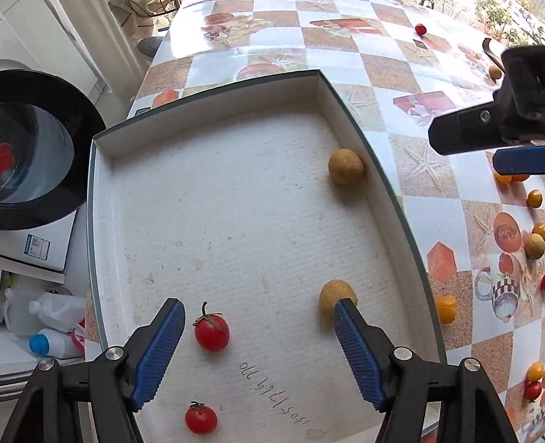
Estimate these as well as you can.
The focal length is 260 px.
Q1. What is the distance between the camera and the spot at pixel (342, 112)?
A1. About 181 mm

Q2. Pick the nearer of the spot at pixel (432, 296) and the spot at pixel (231, 232).
A2. The spot at pixel (432, 296)

Q3. How far away from the viewer does the spot at pixel (237, 388) sit?
A3. About 144 mm

Q4. Which lies at a shorter distance from the camera: the spot at pixel (318, 163) or the spot at pixel (133, 304)?
A4. The spot at pixel (133, 304)

Q5. The spot at pixel (298, 242) is how far from the camera?
A5. About 176 mm

